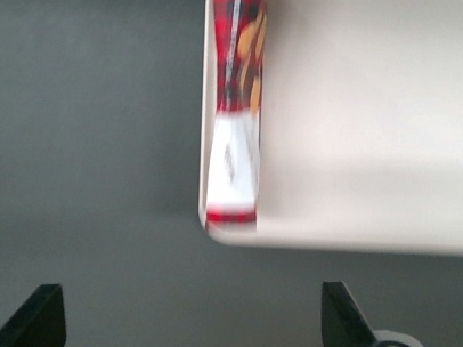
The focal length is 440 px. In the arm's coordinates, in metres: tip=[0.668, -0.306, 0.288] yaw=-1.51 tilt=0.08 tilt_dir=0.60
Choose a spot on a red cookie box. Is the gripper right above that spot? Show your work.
Red cookie box: at (236, 88)
Where the gripper would land: (214, 190)
Gap right in the image ≈ 0.018 m
Gap up in the image ≈ 0.078 m
Image right, in the arm's axes = (cos(yaw), sin(yaw)) = (cos(-1.51), sin(-1.51)) = (0.061, -0.998)
Image up, in the arm's axes = (-sin(yaw), cos(yaw)) = (0.998, 0.061)
Move = gap right × image right + gap up × image up = 0.018 × (0.061, -0.998) + 0.078 × (0.998, 0.061) = (0.079, -0.013) m
Target = tip + move = (0.668, -0.306) + (0.079, -0.013) = (0.747, -0.319) m
Length of the move = √(0.079² + (-0.013)²) = 0.080 m
Lined up (within 0.02 m)? 0.080 ≥ 0.02, so no
